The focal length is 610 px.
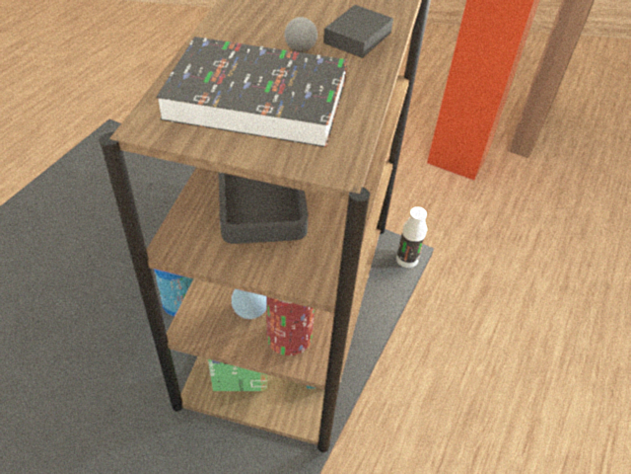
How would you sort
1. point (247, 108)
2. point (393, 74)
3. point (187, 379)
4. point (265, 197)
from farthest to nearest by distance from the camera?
point (187, 379), point (265, 197), point (393, 74), point (247, 108)

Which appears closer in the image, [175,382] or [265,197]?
[265,197]

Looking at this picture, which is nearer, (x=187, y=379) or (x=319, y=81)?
(x=319, y=81)

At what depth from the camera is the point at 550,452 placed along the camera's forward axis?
1941 millimetres

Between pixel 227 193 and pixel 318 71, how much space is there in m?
0.249

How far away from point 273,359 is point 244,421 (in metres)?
0.199

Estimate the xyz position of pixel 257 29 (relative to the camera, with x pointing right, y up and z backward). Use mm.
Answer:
(-74, 265, -781)

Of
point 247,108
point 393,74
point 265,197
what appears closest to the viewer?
point 247,108

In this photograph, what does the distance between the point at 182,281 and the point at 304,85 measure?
570 mm

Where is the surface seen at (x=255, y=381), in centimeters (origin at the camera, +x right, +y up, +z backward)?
(-10.2, -24.8, -105.1)

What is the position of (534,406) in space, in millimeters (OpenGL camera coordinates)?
(733, -565, -2046)

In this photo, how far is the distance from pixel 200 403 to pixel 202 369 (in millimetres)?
65

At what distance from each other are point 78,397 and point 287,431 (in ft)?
1.213

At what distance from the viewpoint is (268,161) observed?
2.012 ft

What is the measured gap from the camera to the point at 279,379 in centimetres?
109.3

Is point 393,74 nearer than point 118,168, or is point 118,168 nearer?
point 118,168

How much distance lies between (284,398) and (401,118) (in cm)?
54.4

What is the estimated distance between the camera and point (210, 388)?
1075 millimetres

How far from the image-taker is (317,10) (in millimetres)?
821

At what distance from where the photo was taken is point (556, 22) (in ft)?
7.974

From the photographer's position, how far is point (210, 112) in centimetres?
62.9

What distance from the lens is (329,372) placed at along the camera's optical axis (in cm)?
82.9

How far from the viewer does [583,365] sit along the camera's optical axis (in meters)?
2.160
